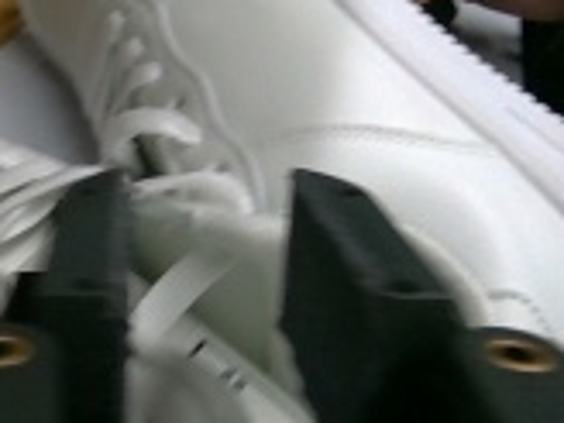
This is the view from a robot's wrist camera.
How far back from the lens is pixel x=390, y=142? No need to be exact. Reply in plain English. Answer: The estimated depth of pixel x=390, y=142 from the camera is 20 cm.
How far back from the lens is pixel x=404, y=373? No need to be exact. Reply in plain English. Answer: The estimated depth of pixel x=404, y=373 from the camera is 8 cm.
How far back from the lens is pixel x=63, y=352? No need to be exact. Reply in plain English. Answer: The estimated depth of pixel x=63, y=352 from the camera is 7 cm.
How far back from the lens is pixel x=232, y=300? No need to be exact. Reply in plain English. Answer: The estimated depth of pixel x=232, y=300 from the camera is 16 cm.
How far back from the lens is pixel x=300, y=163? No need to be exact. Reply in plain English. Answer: The estimated depth of pixel x=300, y=163 from the camera is 20 cm.
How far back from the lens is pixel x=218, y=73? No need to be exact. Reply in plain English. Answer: The estimated depth of pixel x=218, y=73 from the camera is 22 cm.
